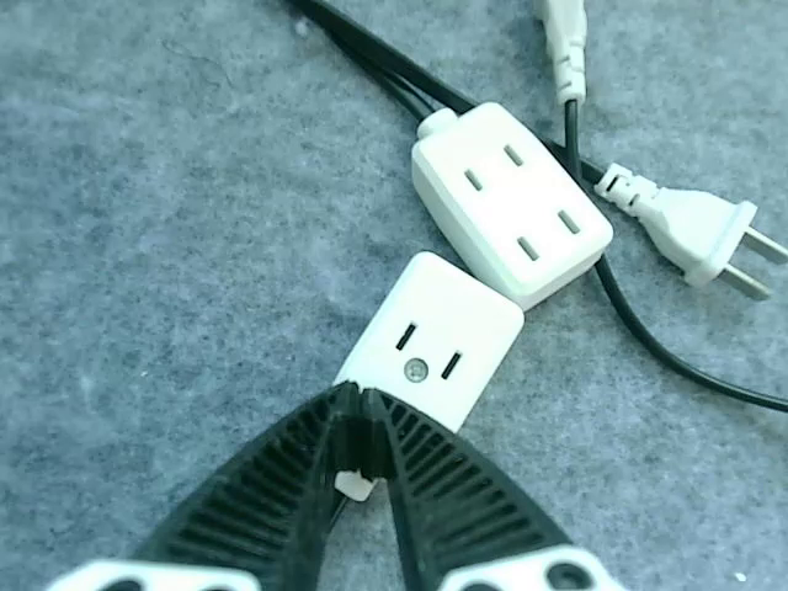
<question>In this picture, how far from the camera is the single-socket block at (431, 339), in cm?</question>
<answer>11.6</answer>
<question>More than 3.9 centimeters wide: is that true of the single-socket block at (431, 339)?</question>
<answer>Nope</answer>
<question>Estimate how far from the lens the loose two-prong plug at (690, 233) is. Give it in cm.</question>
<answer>14.1</answer>
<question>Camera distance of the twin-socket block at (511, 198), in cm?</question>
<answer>12.8</answer>
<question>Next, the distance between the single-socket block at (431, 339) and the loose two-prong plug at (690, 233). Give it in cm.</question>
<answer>7.5</answer>
